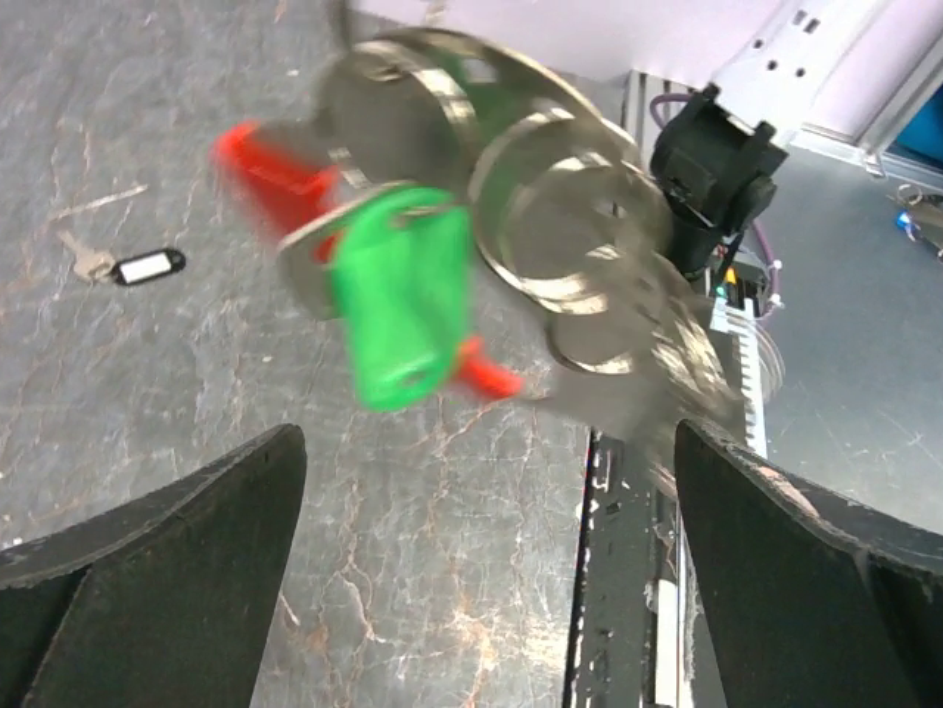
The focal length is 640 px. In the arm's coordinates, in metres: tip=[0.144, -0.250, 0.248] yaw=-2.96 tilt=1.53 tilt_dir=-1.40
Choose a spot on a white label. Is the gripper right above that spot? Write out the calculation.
White label: pixel (148, 266)
Where the gripper would land: (418, 656)
Gap right in the image ≈ -0.204 m
Gap up in the image ≈ 0.241 m
Image right, in the arm's axes = (cos(yaw), sin(yaw)) = (cos(-2.96), sin(-2.96)) = (-0.984, -0.181)
Image up, in the arm's axes = (-sin(yaw), cos(yaw)) = (0.181, -0.984)
Move = gap right × image right + gap up × image up = -0.204 × (-0.984, -0.181) + 0.241 × (0.181, -0.984) = (0.244, -0.200) m
Target = tip + move = (0.144, -0.250) + (0.244, -0.200) = (0.388, -0.450) m
Length of the move = √(0.244² + (-0.200)²) = 0.315 m
Lined up (within 0.02 m)? 0.315 ≥ 0.02, so no
